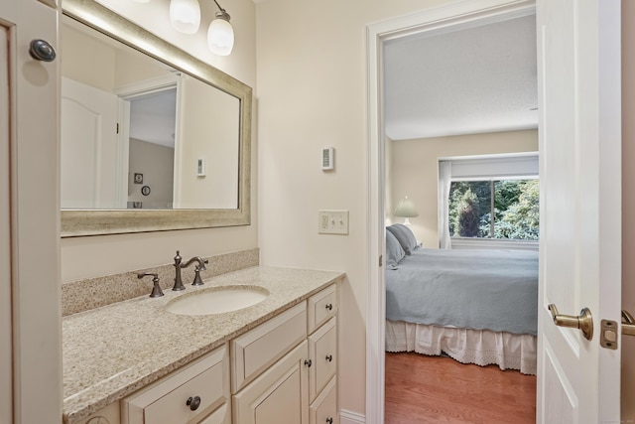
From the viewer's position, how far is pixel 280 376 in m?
1.10

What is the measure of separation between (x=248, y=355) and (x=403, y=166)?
197 inches

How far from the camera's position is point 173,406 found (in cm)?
72

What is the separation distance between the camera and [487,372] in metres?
2.27

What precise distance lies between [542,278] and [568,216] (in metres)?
0.48

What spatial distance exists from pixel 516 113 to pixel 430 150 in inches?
60.3

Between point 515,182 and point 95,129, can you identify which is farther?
point 515,182

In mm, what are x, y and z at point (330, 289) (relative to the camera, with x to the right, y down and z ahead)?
(64, 372, 1521)

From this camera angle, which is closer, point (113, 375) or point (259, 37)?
point (113, 375)

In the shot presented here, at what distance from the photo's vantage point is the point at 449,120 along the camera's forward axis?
4234mm

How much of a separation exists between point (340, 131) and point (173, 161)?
821 millimetres

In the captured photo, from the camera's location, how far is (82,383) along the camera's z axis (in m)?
0.60

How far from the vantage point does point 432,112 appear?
3.90m

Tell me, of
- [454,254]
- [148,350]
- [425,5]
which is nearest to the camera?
[148,350]

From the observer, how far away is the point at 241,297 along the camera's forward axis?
4.59 ft

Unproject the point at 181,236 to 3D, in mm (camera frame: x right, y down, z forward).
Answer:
(-604, 110, 1401)

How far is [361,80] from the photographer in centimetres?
159

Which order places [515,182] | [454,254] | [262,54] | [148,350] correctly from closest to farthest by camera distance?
1. [148,350]
2. [262,54]
3. [454,254]
4. [515,182]

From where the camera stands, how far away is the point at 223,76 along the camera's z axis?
1614mm

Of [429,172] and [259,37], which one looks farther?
[429,172]

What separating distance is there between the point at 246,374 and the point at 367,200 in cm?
96

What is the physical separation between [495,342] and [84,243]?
8.52 ft

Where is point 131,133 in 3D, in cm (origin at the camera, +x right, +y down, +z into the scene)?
(-71, -30, 121)
